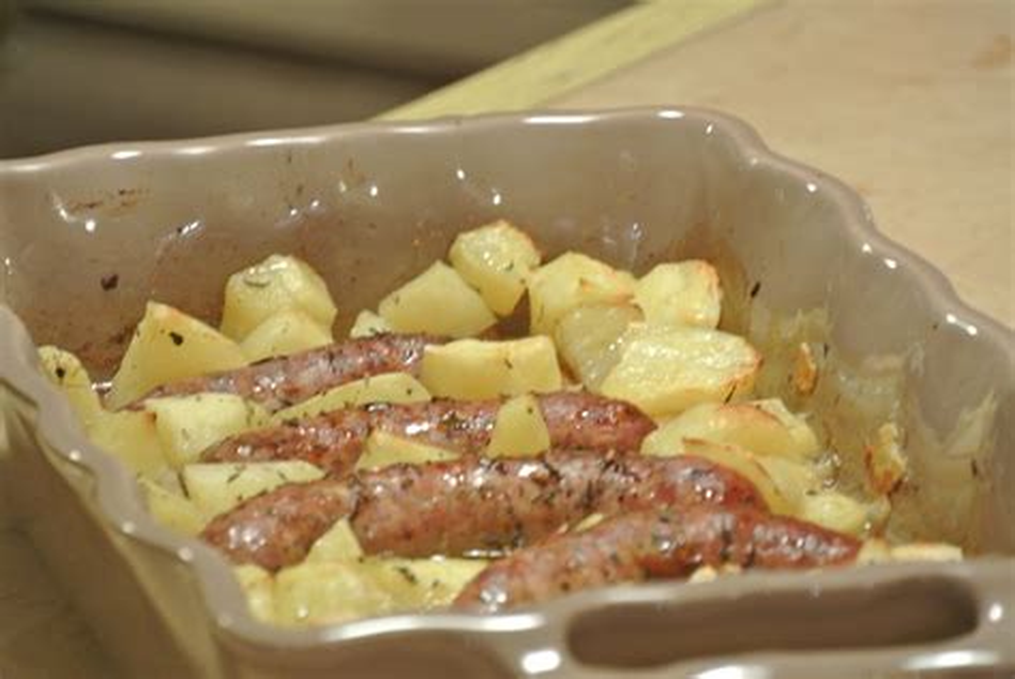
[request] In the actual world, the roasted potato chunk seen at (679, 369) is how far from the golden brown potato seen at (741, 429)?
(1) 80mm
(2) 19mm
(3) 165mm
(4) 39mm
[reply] 4
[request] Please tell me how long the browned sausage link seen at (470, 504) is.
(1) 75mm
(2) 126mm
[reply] 2
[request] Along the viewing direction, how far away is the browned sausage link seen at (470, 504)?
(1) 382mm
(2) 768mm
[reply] 2
